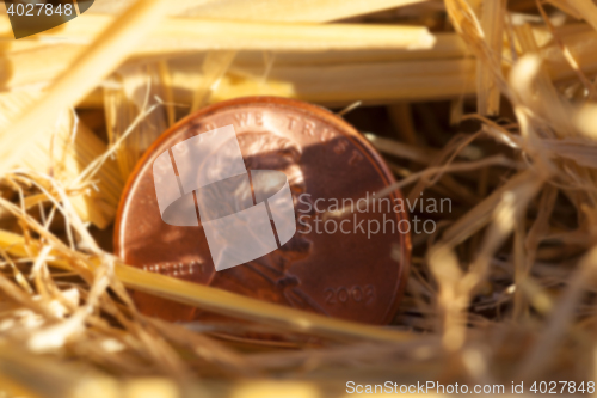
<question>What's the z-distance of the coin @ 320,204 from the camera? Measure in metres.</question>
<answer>0.051m</answer>
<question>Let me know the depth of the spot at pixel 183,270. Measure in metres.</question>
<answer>0.050m</answer>
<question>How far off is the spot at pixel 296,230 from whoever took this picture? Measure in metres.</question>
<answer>0.051m</answer>
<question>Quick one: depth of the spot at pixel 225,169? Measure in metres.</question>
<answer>0.051m</answer>
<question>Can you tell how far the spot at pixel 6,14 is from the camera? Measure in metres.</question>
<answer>0.046m</answer>
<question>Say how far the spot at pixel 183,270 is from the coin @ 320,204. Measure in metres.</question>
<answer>0.010m</answer>
